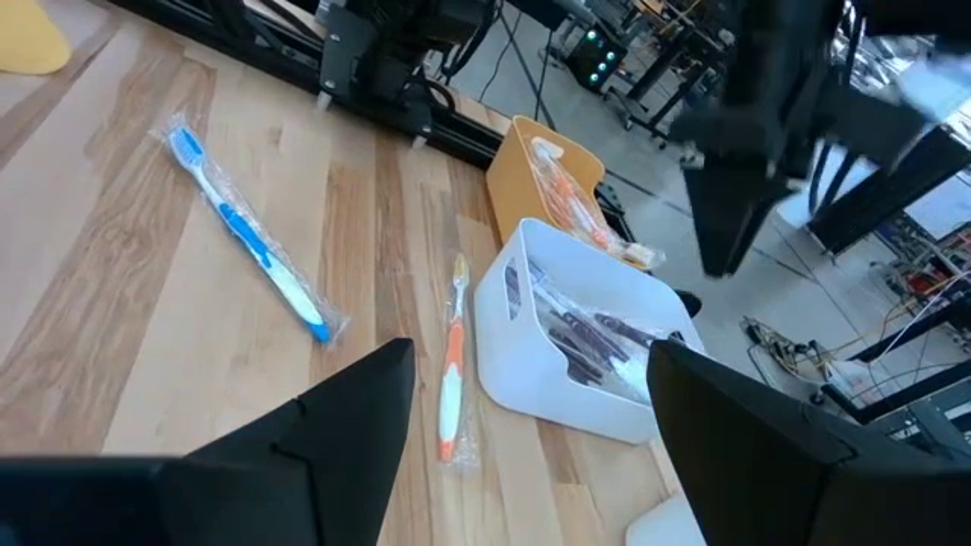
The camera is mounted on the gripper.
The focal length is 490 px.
With x increasing to the right across the image, is the x-coordinate of the orange-and-white toothbrush @ (449, 402) less than that of the blue toothbrush @ (184, 143)? no
With a left-right mirroring error, which side of the gripper would the blue toothbrush @ (184, 143) show up on in the camera image, right or left? right
